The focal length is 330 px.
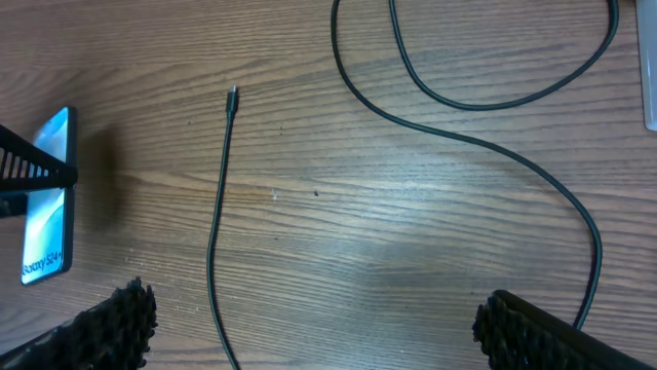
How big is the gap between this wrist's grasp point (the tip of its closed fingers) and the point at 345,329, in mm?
215

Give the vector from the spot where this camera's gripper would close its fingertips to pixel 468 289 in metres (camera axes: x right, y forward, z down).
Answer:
(0.116, 0.174, 0.051)

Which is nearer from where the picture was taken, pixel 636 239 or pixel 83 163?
pixel 636 239

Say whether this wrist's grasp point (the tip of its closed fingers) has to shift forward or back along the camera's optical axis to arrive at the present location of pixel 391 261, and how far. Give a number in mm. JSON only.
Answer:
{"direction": "forward", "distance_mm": 191}

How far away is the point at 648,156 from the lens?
0.25m

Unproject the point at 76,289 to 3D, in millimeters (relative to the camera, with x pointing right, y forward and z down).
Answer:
(-273, 362, 116)

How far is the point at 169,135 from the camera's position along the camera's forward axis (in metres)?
0.35

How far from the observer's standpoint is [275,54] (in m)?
0.34

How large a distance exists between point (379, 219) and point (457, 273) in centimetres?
7.7

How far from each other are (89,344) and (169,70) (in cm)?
35.8

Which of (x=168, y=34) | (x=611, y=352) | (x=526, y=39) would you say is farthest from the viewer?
(x=168, y=34)

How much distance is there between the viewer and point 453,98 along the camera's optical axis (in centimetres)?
28.8

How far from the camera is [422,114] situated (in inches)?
11.54

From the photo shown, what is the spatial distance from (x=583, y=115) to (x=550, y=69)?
0.150 ft

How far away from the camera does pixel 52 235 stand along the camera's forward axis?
0.28 meters

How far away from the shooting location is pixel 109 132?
0.38 meters

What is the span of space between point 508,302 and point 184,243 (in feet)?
1.03

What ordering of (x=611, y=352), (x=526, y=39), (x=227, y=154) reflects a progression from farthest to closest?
(x=227, y=154)
(x=526, y=39)
(x=611, y=352)

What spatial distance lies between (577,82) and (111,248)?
0.47 meters

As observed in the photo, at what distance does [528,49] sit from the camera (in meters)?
0.28

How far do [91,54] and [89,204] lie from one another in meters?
0.18

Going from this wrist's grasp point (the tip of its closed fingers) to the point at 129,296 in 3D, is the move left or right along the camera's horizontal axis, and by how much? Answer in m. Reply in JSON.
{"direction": "left", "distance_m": 0.049}

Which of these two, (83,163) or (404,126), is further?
(83,163)

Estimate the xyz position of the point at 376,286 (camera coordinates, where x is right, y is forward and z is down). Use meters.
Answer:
(0.044, 0.286, 0.088)

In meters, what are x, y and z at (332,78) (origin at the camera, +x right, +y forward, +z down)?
(0.006, 0.318, -0.100)

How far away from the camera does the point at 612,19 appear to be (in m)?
0.26

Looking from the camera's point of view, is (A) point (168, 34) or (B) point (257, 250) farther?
(A) point (168, 34)
